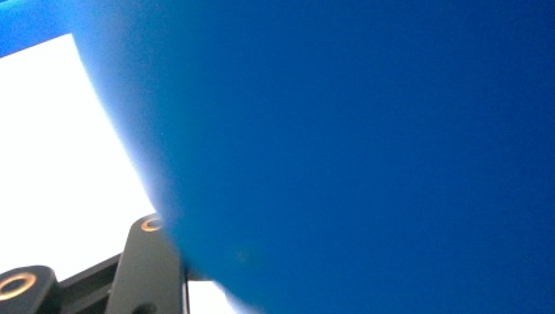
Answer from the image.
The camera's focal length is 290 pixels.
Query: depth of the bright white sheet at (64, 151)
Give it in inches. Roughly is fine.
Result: 8 in
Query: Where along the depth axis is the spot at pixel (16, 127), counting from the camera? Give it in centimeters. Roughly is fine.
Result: 22 cm
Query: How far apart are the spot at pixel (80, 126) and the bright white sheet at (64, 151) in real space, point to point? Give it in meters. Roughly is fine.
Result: 0.03 m
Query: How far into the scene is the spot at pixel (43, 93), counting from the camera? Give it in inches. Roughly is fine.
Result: 10 in
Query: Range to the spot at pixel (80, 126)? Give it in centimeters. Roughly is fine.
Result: 22 cm
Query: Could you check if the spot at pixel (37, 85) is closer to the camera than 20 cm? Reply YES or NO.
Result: NO
